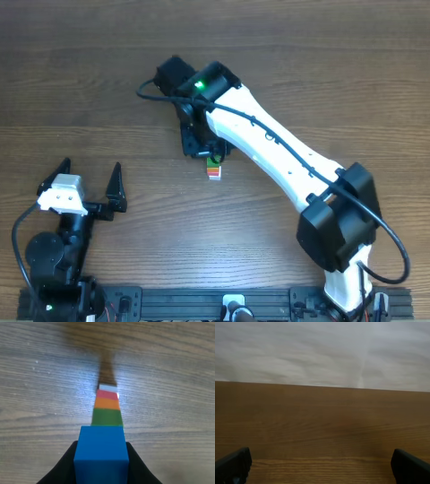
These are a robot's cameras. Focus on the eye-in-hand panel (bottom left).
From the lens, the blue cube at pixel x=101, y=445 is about 8.1 centimetres away.
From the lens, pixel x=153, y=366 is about 20.1 centimetres away.
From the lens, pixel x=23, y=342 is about 18.1 centimetres away.
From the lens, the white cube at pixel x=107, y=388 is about 20.7 centimetres away.
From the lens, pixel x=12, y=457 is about 26.5 centimetres away.
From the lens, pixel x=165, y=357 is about 19.6 centimetres away.
